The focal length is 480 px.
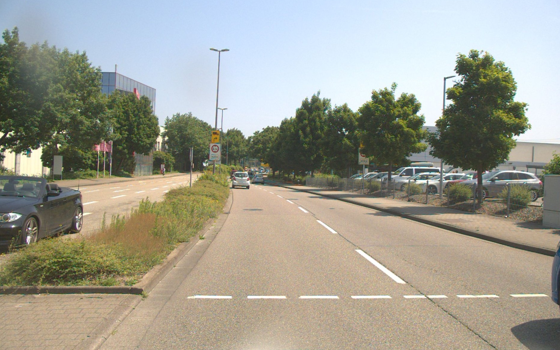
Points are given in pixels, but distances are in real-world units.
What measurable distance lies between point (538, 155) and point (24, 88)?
66595 millimetres

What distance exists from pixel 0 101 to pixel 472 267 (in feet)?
138

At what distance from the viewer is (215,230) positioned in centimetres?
1284

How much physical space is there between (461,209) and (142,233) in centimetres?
1434

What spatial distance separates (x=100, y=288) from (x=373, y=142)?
2815cm

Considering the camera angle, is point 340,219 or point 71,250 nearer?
point 71,250

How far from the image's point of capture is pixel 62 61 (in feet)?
165

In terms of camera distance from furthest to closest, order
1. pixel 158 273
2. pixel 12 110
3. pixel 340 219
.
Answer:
pixel 12 110
pixel 340 219
pixel 158 273

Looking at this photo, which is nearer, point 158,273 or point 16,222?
point 158,273

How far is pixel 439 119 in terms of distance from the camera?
73.4 ft

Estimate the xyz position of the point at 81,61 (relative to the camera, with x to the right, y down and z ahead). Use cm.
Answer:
(-2126, -1153, 5167)

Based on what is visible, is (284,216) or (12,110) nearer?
(284,216)

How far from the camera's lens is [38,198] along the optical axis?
9712 mm

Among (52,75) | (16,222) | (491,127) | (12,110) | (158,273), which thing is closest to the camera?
(158,273)

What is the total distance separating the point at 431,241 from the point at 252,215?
749cm

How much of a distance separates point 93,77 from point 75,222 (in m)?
44.7

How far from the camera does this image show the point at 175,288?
6420mm

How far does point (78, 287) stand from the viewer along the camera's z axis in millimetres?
5840

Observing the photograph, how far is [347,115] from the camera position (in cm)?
4493

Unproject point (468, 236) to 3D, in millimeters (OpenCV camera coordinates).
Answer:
(4901, 1508, 12498)

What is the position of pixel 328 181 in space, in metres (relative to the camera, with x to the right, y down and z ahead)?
(4.90, 0.61, 48.48)

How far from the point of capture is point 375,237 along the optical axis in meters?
12.0

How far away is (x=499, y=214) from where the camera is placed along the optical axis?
57.0 ft
